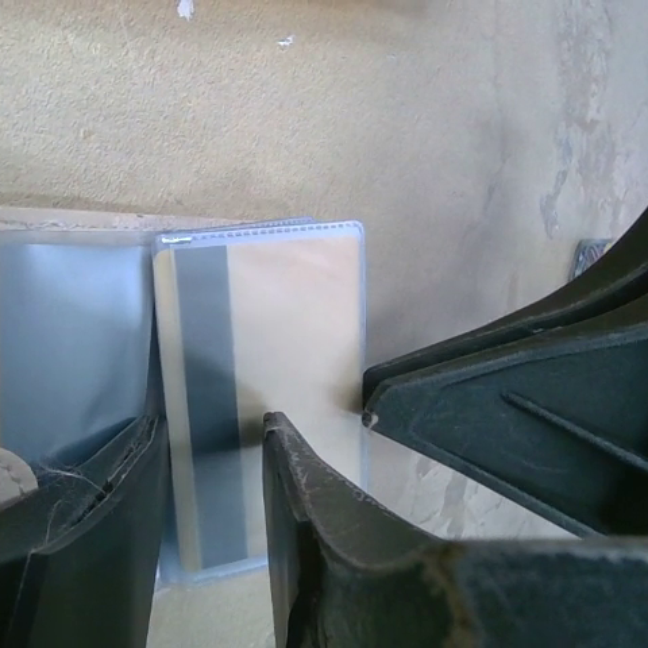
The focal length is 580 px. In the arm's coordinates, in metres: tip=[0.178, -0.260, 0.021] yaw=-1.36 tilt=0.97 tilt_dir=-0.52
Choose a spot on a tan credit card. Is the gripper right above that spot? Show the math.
Tan credit card: at (269, 338)
Spot straight below the gripper: (211, 427)
Offset right in the image ~ 0.014 m
Offset up in the image ~ 0.023 m
Image right, in the arm's axes = (cos(yaw), sin(yaw)) = (cos(-1.36), sin(-1.36)) = (0.209, -0.978)
Image up, in the arm's axes = (-sin(yaw), cos(yaw)) = (0.978, 0.209)
Move = offset right * image right + offset up * image up = 0.014 * (0.209, -0.978) + 0.023 * (0.978, 0.209) = (0.025, -0.009) m
New position = tip + move = (0.178, -0.260) + (0.025, -0.009) = (0.203, -0.269) m
Length of the move = sqrt(0.025**2 + (-0.009)**2) = 0.027 m
Lined up (within 0.02 m)? 0.027 >= 0.02, so no
